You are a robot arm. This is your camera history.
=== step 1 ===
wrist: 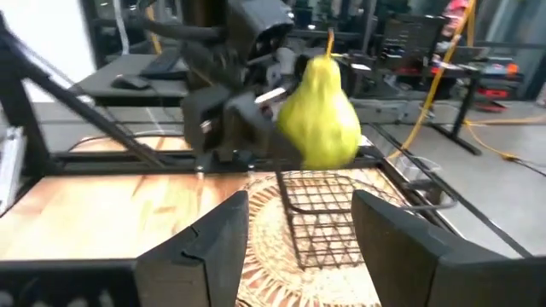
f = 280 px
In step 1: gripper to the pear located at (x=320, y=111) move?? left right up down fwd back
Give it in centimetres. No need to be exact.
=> Right 2 centimeters, up 2 centimeters and forward 9 centimeters
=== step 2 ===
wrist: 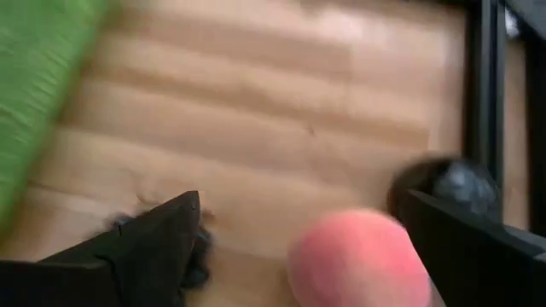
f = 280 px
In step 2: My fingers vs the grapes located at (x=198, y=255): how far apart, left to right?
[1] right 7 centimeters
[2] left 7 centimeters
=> 2
